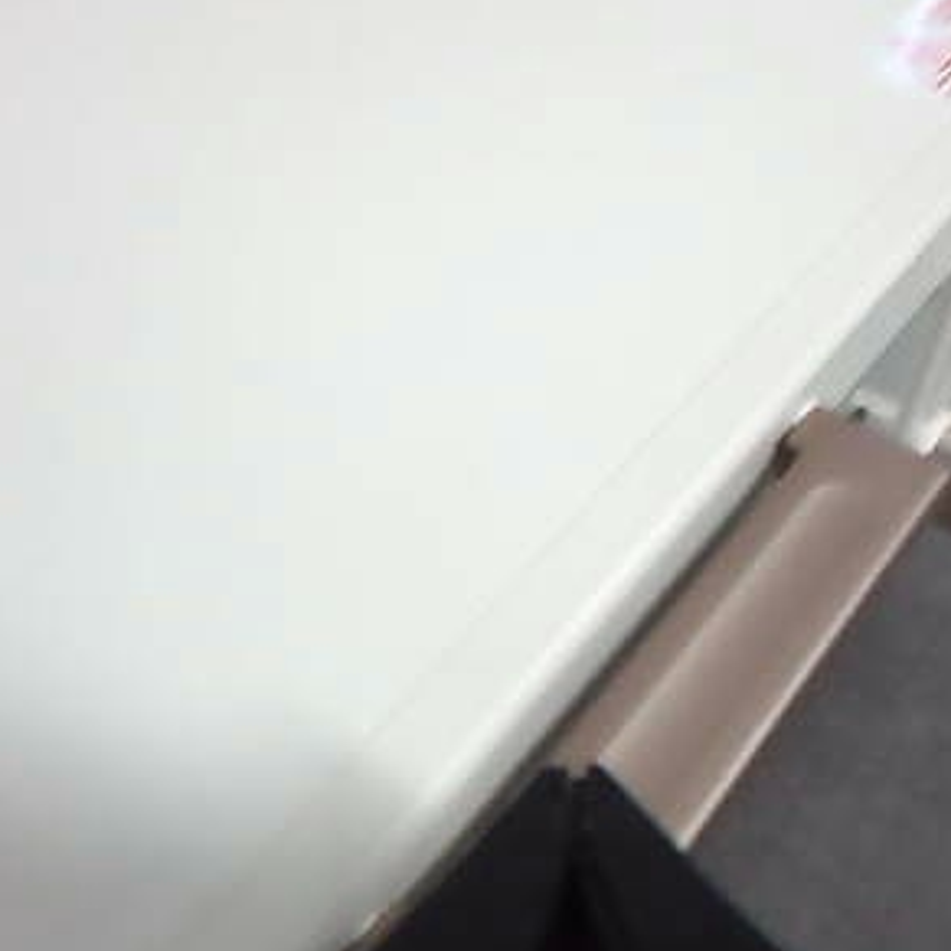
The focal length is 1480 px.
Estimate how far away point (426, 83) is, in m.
0.287
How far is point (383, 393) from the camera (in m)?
0.230
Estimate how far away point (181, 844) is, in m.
0.178
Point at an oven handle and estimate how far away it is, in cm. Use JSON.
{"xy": [759, 632], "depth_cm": 22.3}
